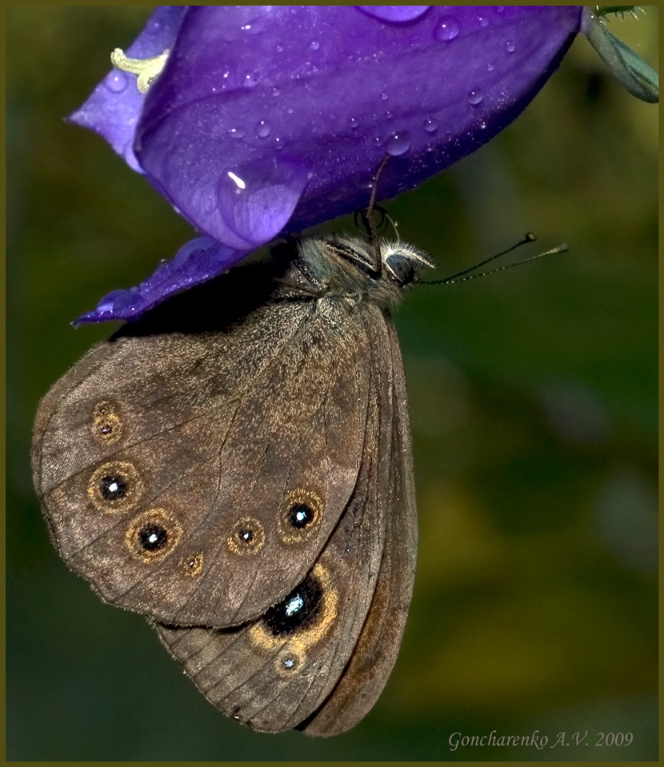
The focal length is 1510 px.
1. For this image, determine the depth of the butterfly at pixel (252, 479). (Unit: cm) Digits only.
9.1
